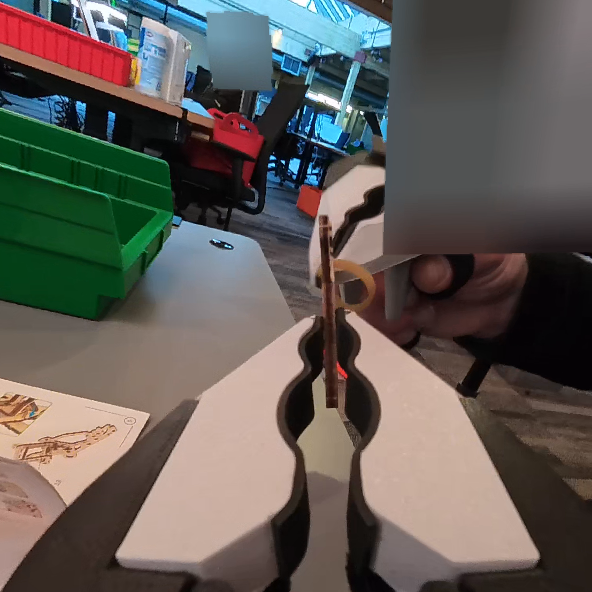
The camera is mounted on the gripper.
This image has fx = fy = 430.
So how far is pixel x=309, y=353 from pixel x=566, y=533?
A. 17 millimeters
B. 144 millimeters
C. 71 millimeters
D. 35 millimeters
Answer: C.
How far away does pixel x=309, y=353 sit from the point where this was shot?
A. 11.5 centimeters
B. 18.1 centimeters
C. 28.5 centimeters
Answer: A.
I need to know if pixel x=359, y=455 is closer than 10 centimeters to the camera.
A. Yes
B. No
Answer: A.
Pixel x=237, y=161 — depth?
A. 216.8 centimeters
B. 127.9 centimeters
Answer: A.
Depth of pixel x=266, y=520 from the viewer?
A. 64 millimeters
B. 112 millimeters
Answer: A.
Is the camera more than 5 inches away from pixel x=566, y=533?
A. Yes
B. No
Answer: B.
